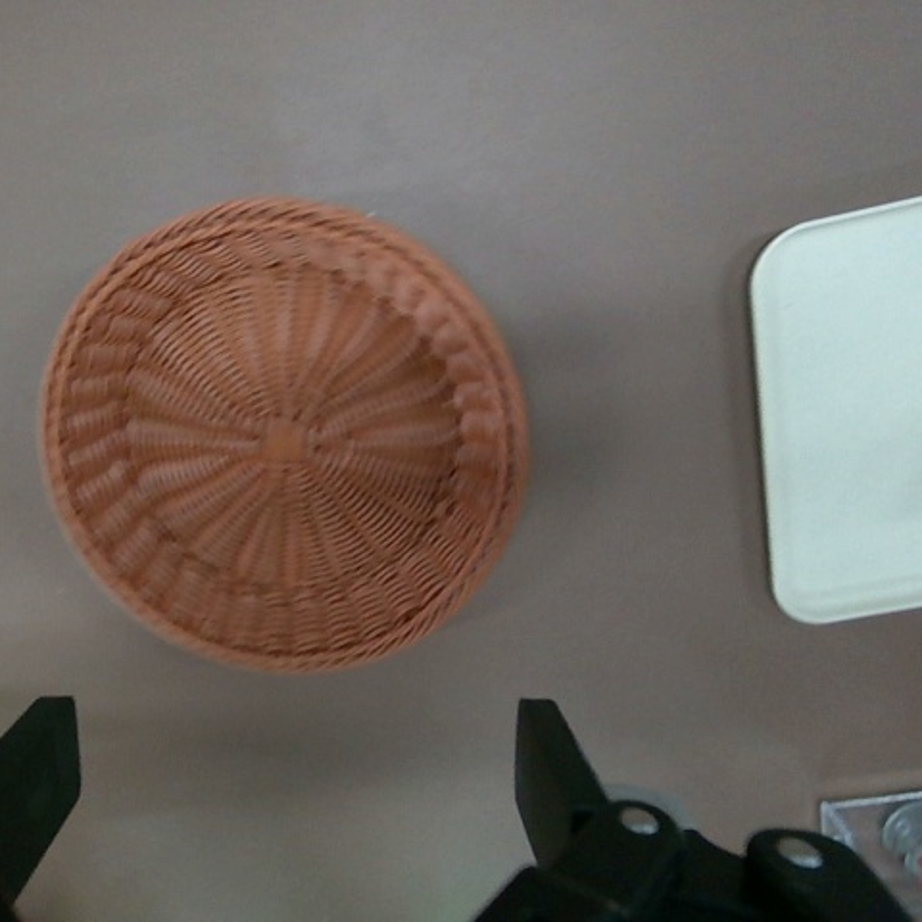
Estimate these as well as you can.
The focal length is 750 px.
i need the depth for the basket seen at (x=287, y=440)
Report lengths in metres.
0.486 metres
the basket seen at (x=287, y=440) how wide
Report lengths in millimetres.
286 millimetres
